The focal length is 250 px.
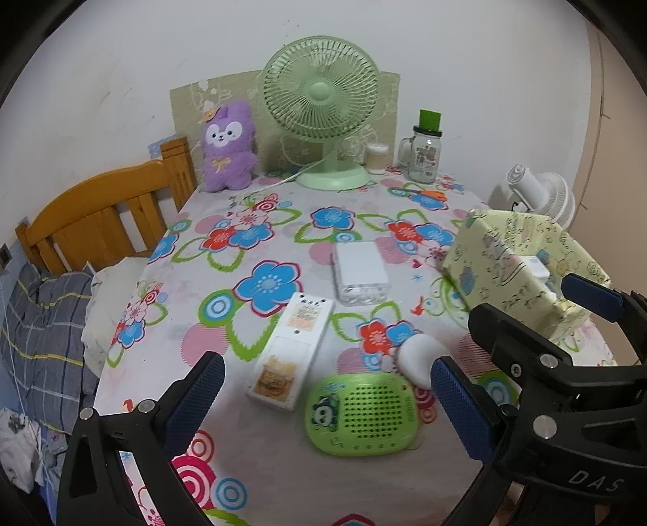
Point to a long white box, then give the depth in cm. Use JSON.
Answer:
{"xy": [291, 350], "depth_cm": 20.8}

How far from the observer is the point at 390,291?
0.286 m

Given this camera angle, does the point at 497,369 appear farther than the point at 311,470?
Yes

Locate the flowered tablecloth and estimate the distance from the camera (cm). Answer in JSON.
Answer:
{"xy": [283, 227], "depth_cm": 39.1}

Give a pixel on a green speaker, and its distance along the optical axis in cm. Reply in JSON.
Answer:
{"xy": [360, 413], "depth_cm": 17.8}

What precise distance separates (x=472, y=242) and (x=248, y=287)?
265 millimetres

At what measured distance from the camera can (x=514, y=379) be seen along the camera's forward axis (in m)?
0.061

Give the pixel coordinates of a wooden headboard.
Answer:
(101,219)

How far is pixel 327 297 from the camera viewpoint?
0.920 feet

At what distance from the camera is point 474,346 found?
226 mm

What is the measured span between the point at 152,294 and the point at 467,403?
35.3 centimetres

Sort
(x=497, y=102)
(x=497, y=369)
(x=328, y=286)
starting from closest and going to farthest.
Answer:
(x=497, y=369)
(x=328, y=286)
(x=497, y=102)

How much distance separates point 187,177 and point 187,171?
1.6 cm

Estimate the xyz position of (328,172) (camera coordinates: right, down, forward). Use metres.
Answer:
(0.005, -0.248, 0.522)

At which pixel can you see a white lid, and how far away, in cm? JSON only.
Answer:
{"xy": [360, 271], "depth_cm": 26.9}

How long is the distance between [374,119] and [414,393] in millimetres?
645

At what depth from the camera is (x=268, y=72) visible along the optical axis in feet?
1.017

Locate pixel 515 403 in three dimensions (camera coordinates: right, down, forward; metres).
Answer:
(0.187, 0.119, 0.171)

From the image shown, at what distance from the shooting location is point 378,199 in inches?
18.40

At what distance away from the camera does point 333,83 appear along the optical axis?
315 millimetres

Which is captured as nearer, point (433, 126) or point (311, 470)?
point (311, 470)

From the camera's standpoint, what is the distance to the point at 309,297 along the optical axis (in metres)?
0.255
